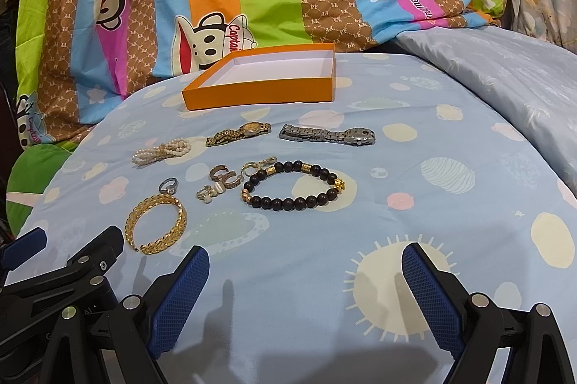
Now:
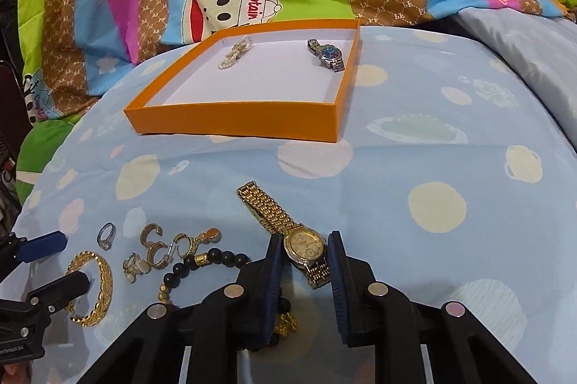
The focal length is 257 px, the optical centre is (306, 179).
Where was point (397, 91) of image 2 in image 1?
[361, 88]
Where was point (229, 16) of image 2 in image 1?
[214, 51]
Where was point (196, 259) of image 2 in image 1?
[267, 170]
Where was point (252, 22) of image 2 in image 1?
hidden
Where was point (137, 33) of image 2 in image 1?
[125, 67]
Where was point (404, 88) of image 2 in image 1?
[365, 86]
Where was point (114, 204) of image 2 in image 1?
[167, 169]
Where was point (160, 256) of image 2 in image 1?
[232, 180]
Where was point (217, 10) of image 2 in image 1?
[205, 47]
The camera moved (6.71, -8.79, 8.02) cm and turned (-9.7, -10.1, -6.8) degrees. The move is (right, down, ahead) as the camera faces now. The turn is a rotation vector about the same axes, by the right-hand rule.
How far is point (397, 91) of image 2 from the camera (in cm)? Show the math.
In image 1: (361, 88)
Lens distortion: too large to triangulate
Depth by eye ≈ 20.8 cm
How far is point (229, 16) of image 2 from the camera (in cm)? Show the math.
In image 1: (214, 51)
Lens distortion: too large to triangulate
Depth by eye ≈ 41.5 cm
